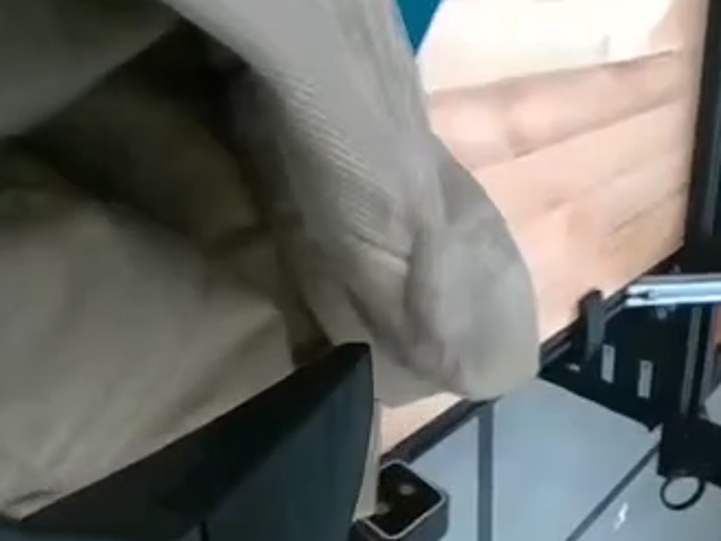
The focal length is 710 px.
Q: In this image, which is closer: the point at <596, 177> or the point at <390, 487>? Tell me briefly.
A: Should be the point at <390, 487>.
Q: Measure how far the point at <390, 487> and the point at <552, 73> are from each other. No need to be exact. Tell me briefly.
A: approx 27cm
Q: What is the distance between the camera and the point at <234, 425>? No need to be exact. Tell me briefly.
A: Looks like 8cm.
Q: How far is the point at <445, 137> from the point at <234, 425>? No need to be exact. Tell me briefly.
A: That's roughly 33cm.
